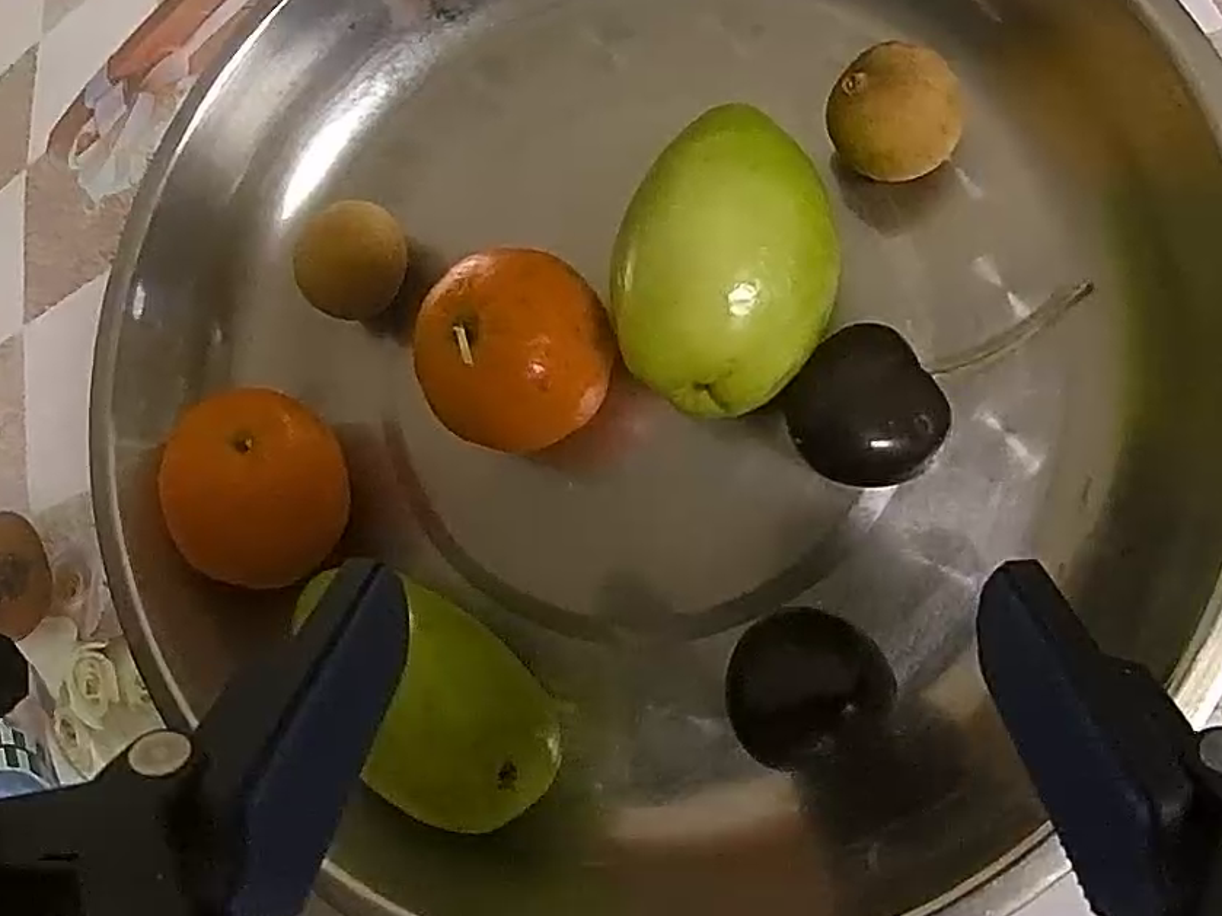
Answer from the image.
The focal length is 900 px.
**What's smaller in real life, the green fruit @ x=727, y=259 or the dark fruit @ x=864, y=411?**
the dark fruit

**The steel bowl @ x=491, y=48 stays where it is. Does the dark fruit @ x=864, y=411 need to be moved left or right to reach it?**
left

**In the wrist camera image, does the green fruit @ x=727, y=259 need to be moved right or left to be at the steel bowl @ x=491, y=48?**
left

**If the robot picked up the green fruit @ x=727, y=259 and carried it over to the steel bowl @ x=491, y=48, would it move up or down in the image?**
up

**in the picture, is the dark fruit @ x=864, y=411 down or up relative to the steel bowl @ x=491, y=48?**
down

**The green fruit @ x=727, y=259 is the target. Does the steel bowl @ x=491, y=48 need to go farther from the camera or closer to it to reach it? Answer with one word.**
closer

